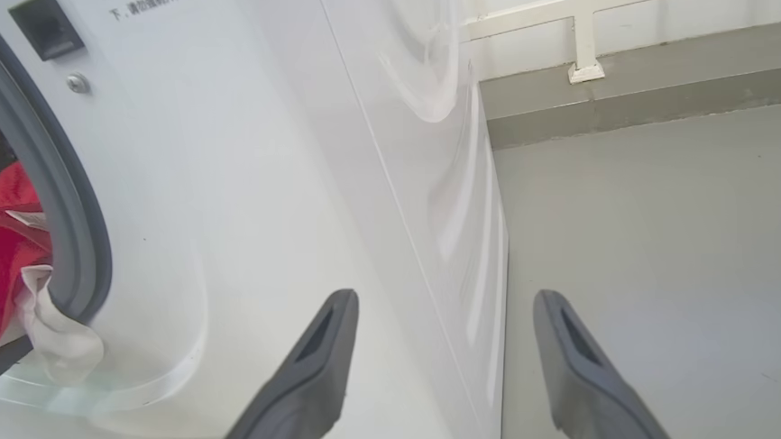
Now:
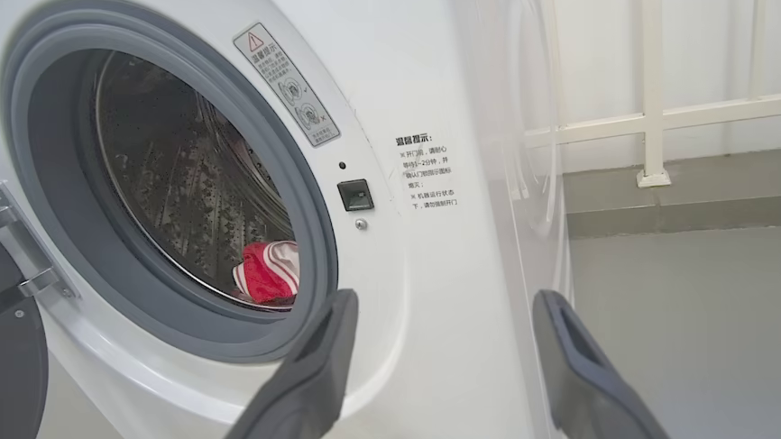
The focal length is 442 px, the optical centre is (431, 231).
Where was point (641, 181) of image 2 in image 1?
[573, 76]
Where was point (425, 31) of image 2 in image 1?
out of view
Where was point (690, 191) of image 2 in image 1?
[625, 83]
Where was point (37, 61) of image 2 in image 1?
out of view
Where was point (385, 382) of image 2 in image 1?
[203, 339]
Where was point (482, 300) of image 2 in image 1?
[288, 189]
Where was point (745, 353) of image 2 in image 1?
[691, 251]
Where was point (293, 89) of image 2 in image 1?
out of view
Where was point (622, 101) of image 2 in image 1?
out of view
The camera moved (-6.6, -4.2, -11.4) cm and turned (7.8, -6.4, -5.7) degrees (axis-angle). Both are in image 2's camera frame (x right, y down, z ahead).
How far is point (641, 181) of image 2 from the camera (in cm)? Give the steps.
In image 1: (573, 76)
Lens distortion: small
Corrected for the turn = (573, 76) rotated by (-7.8, 6.4, 5.7) degrees = (636, 153)
Shift in y = 153 − 181 = -28 px
Pixels from centre = 153 − 231 = -78 px
Depth = (focal length × move down − pixels from centre × move ahead) ÷ shift = (442 × (-4.2) − (-78) × (-11.4)) ÷ (-28) = (-1856.4 − 889.2) ÷ (-28) = -2745.6 ÷ (-28) = 98.1 cm
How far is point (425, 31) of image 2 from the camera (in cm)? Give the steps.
In image 1: out of view, so can't triangulate
Estimated depth ≈ 21.5 cm
